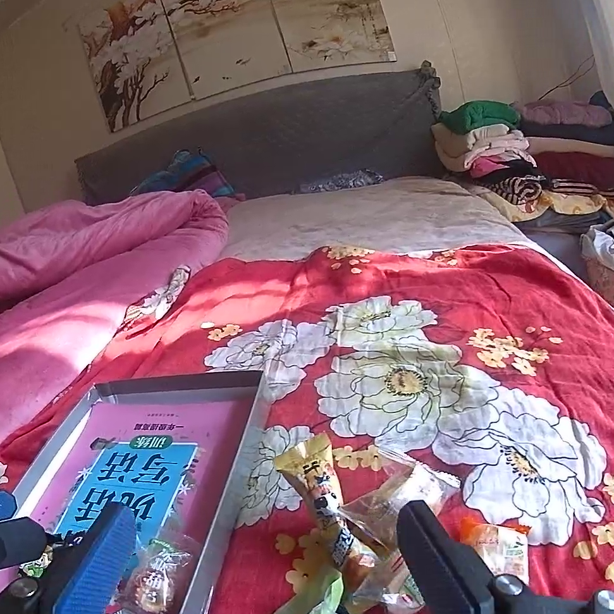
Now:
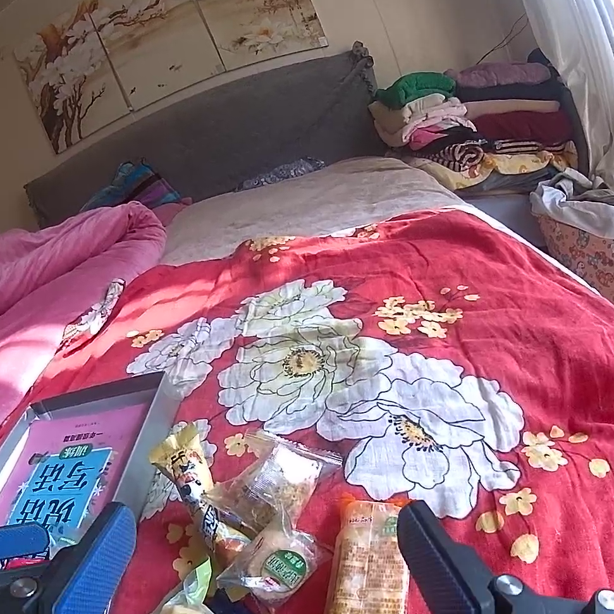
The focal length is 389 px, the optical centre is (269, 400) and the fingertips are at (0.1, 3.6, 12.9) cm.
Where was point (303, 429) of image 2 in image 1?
[419, 449]
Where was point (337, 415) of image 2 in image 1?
[451, 439]
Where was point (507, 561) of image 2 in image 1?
[602, 583]
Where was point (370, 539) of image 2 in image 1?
[497, 561]
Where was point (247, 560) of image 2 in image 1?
[386, 577]
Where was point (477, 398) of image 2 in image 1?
[571, 438]
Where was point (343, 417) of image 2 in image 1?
[458, 442]
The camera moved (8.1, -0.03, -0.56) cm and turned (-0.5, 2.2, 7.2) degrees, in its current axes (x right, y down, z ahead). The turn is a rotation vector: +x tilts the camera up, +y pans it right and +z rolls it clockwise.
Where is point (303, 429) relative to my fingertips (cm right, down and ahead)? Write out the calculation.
In image 1: (419, 449)
Lens distortion: too large to triangulate
Depth by eye: about 28.7 cm
Right of the camera = (x - centre x) * depth / focal length = (303 - 269) * 28.7 / 389 = 2.5 cm
Down from the camera = (y - centre y) * depth / focal length = (429 - 400) * 28.7 / 389 = 2.1 cm
From the fingertips = (right, down, depth) - fingertips = (2.5, 2.1, 28.7) - (0.1, 3.6, 12.9) = (2.4, -1.5, 15.8) cm
Between the fingers? no
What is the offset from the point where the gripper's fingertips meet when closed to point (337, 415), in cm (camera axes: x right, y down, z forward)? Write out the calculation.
In image 1: (451, 439)
Lens distortion: too large to triangulate
Depth by eye: about 28.4 cm
Right of the camera = (x - centre x) * depth / focal length = (337 - 269) * 28.4 / 389 = 5.0 cm
Down from the camera = (y - centre y) * depth / focal length = (415 - 400) * 28.4 / 389 = 1.1 cm
From the fingertips = (right, down, depth) - fingertips = (5.0, 1.1, 28.4) - (0.1, 3.6, 12.9) = (4.9, -2.5, 15.5) cm
Between the fingers? no
